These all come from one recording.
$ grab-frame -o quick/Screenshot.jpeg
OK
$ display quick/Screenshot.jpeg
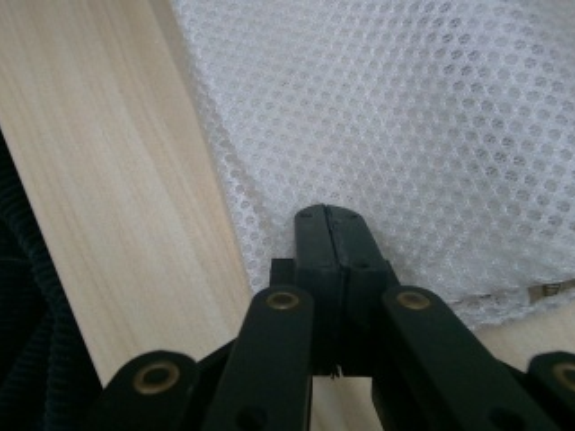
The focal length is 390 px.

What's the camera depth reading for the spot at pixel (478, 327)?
9.2 cm.
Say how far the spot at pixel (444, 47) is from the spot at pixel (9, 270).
16.9 cm.
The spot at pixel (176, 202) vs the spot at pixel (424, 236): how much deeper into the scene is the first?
2.9 cm.
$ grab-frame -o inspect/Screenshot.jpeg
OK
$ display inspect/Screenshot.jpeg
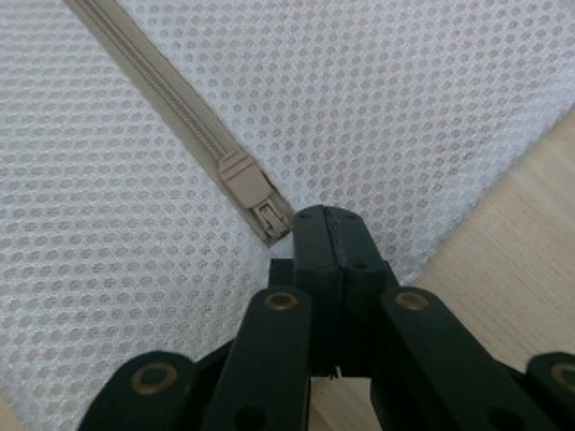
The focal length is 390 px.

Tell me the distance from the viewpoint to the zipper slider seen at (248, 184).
11.6 cm.
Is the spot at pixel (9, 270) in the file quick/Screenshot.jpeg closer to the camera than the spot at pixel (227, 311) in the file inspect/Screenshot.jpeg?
No.
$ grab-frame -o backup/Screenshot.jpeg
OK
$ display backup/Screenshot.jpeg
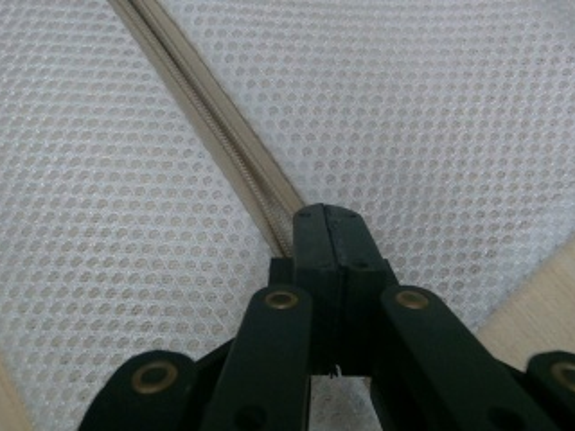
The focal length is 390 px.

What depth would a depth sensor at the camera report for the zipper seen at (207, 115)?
13.4 cm.
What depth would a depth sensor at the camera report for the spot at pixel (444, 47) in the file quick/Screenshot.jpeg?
10.2 cm.
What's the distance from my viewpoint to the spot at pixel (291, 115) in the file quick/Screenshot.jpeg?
10.7 cm.
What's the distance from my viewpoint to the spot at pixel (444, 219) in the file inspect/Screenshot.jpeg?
11.4 cm.
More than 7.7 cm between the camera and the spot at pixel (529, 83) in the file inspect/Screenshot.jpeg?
Yes.
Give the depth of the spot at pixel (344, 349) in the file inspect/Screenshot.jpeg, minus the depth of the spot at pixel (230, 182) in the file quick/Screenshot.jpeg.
-3.8 cm.
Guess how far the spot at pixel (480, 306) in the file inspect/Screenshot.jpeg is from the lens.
11.1 cm.
